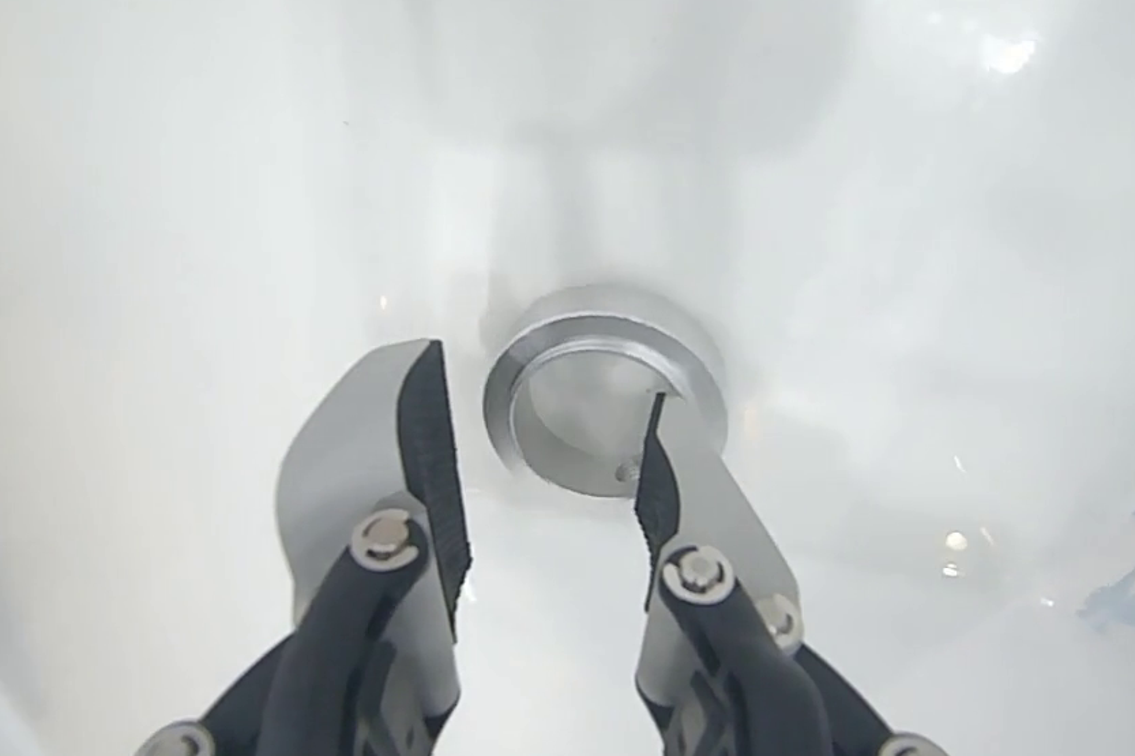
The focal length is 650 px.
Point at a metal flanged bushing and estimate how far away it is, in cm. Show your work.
Position in the image: (572, 387)
Edges: (484, 390), (724, 390)
Apparent size = 724 - 484 = 240 px
True size ≈ 4.9 cm
Distance from the camera = focal length * true size / apparent size = 650 * 4.9 / 240 = 13.3 cm
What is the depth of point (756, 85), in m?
0.106
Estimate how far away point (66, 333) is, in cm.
16.9
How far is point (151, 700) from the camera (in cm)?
27.9
